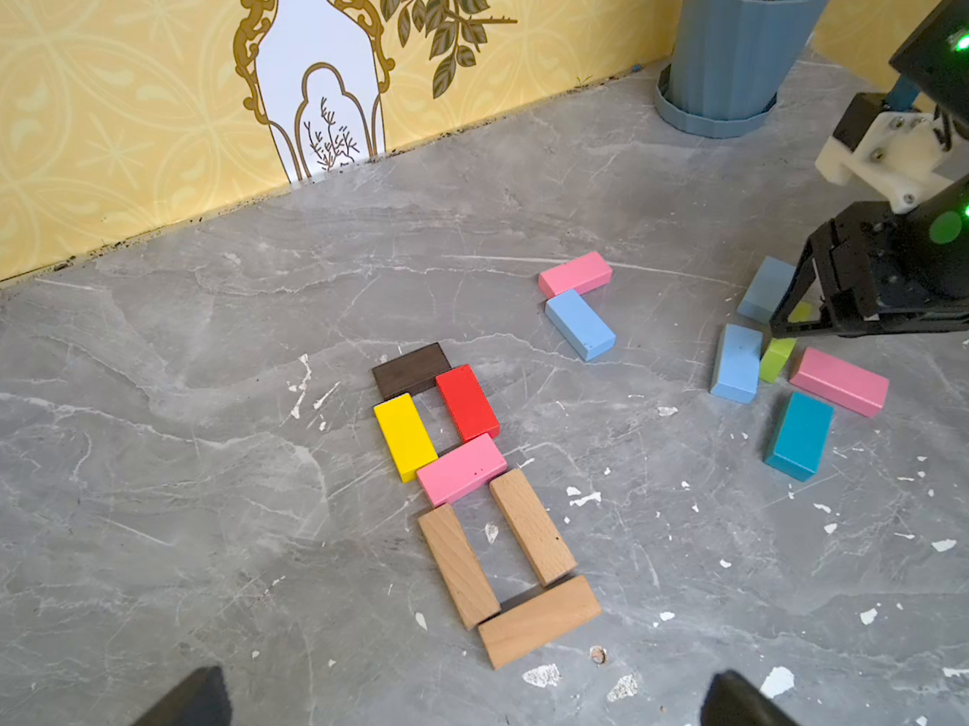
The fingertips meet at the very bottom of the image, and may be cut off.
Tell me how much farther the gripper must advance to line up with the pink crossbar near (x=834, y=380). In centimeters, please. 28.0 cm
Compute the depth of the yellow block near (x=405, y=435) in camera coordinates. In centimeters, please. 36.6 cm
Forward distance along the tool axis, fingertips to the light blue block near (x=576, y=319) (centimeters)? 34.1 cm
which way to nudge the arm for the teal block near (x=799, y=438), left or right Right
Can you confirm the light blue block near (x=576, y=319) lies to the right of the end effector? Yep
Is the yellow block near (x=405, y=435) positioned to the left or right of the gripper in this frame? Left
How far away from the viewer does the teal block near (x=799, y=438) sit (centimeters)? 34.9 cm
Horizontal alignment with the pink crossbar near (x=834, y=380) requires moving which way, left or right? Right
